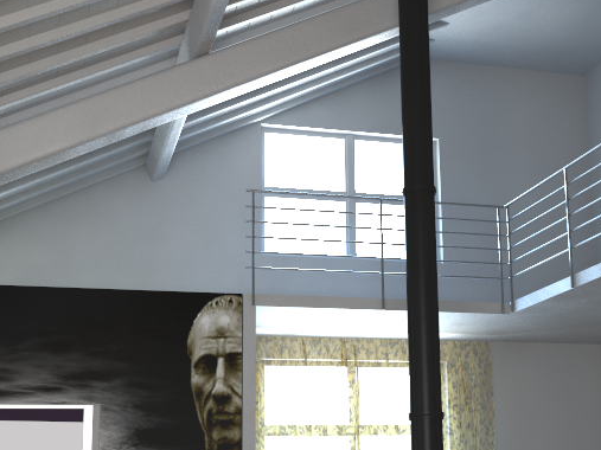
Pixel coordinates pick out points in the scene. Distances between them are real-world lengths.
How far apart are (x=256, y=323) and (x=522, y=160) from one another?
398 centimetres

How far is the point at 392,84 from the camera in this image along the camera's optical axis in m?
12.0

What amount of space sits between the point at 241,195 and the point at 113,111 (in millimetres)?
3629

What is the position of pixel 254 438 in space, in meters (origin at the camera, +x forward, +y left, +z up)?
(8.95, 0.39, -1.83)

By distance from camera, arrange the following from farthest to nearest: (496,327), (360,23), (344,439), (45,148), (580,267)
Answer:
(344,439)
(580,267)
(496,327)
(360,23)
(45,148)

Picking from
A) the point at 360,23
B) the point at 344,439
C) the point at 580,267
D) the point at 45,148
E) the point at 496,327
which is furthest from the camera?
the point at 344,439

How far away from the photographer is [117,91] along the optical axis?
306 inches

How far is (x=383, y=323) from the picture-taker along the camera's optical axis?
1025 centimetres

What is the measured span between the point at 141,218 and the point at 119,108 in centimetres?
330

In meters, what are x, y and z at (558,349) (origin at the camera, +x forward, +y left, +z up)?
(11.65, -2.92, -1.41)

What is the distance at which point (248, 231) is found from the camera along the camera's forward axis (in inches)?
440

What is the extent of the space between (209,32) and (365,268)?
4.37 metres

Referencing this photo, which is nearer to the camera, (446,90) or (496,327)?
(496,327)

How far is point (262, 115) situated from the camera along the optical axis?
11.4 metres

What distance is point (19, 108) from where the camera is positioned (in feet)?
26.7

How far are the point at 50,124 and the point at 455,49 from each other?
18.7 ft

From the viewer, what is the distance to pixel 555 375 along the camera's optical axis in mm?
11563

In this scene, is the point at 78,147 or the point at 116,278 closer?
the point at 78,147

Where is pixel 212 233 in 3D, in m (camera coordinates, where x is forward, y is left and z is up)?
(11.08, 0.91, -0.10)

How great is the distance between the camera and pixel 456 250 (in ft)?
38.3

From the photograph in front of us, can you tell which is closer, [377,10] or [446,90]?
[377,10]

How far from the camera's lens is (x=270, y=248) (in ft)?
37.1

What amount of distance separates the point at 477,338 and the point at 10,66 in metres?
5.93
